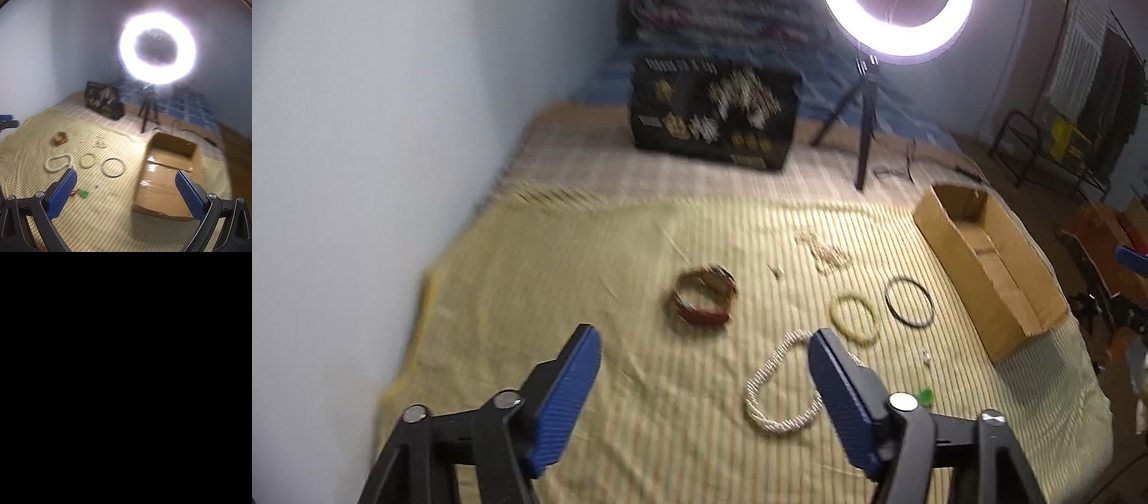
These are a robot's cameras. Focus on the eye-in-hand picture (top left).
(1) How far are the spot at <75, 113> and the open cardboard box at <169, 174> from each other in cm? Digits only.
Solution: 51.0
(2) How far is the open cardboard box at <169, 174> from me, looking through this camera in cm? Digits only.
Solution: 31.7
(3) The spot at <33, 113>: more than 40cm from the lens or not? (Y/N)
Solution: Y
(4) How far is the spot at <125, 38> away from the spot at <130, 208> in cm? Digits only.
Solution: 53.1
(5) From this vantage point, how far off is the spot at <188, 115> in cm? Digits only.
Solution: 72.2
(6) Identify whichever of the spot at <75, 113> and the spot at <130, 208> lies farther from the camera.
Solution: spot at <75, 113>
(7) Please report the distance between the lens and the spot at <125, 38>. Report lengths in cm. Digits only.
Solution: 35.4
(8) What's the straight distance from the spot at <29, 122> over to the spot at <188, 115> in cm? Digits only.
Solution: 95.4
